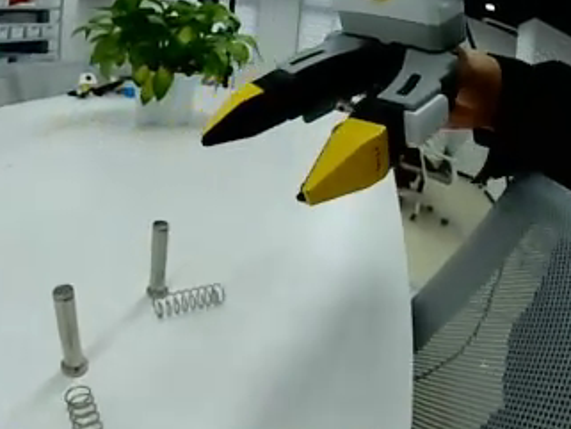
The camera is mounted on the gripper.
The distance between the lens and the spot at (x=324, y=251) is 38.7cm.
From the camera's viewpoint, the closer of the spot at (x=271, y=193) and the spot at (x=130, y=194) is the spot at (x=130, y=194).
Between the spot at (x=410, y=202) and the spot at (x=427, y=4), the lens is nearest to the spot at (x=427, y=4).
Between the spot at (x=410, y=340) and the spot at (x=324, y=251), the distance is 13.8cm.
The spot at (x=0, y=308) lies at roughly 20.3cm from the camera.
